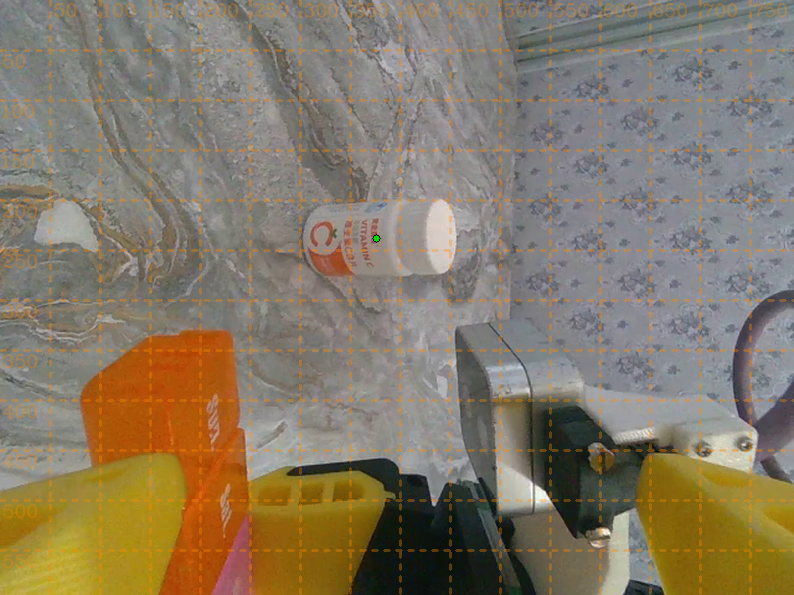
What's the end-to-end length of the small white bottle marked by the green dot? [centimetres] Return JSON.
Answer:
{"value_cm": 9.0}
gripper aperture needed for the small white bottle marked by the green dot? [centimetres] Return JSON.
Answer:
{"value_cm": 4.1}
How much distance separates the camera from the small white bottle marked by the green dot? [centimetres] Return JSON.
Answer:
{"value_cm": 26.4}
